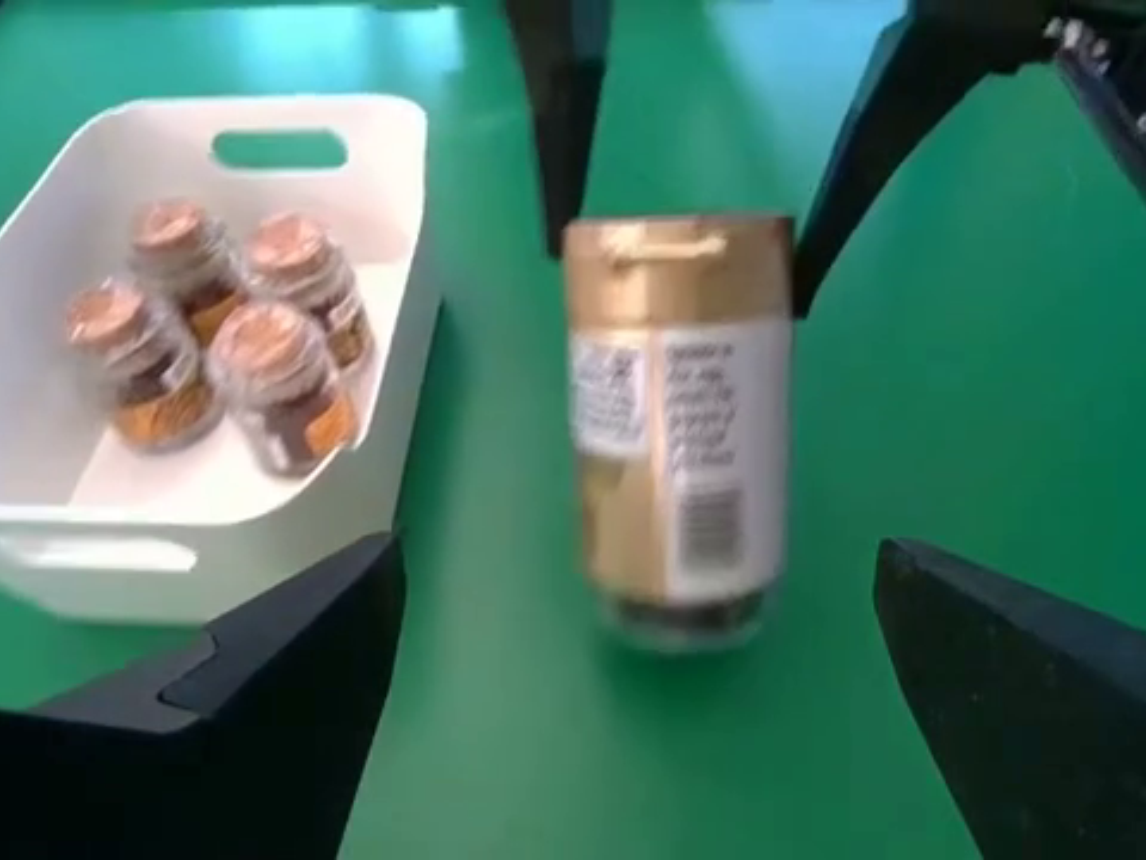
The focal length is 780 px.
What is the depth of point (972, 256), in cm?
35.4
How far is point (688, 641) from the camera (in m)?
0.203
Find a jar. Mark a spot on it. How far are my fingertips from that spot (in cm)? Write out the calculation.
Where the fingertips would meet: pixel (622, 573), depth ~ 11.0 cm
Jar: pixel (127, 333), depth ~ 26.1 cm
Ahead = object depth - fingertip depth = 26.1 - 11.0 = 15.1 cm
Right of the fingertips ~ -15.4 cm
Down from the fingertips ~ -5.5 cm
Distance = sqrt(ahead**2 + right**2 + down**2) = sqrt(15.1**2 + (-15.4)**2 + (-5.5)**2) = 22.3 cm
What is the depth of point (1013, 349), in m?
0.319
